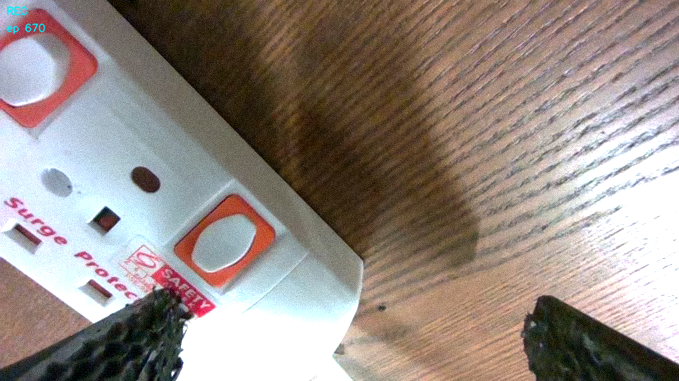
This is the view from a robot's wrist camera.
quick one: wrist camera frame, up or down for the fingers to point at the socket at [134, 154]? up
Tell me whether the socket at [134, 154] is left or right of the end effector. left
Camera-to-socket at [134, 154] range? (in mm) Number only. 83
